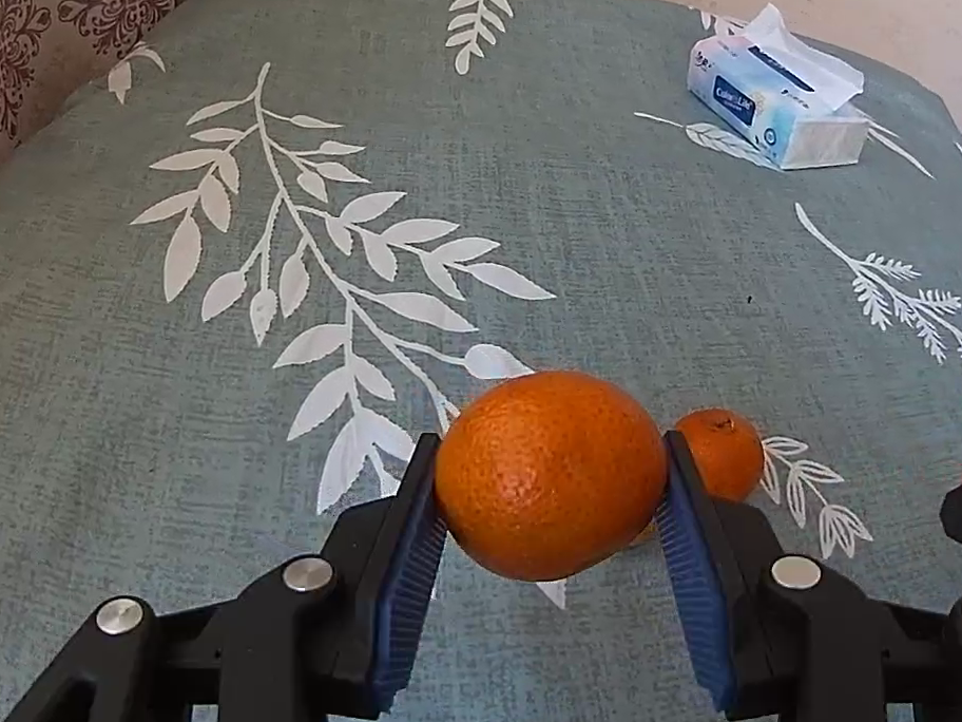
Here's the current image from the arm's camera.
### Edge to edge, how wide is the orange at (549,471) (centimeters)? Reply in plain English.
Side to side, the width of the orange at (549,471) is about 3.7 centimeters.

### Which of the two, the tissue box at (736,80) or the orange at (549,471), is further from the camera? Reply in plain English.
Between the tissue box at (736,80) and the orange at (549,471), the one lying at greater depth is the tissue box.

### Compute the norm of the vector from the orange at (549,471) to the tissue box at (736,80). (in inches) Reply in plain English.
As the crow flies, the orange at (549,471) to the tissue box at (736,80) is 16.5 inches.

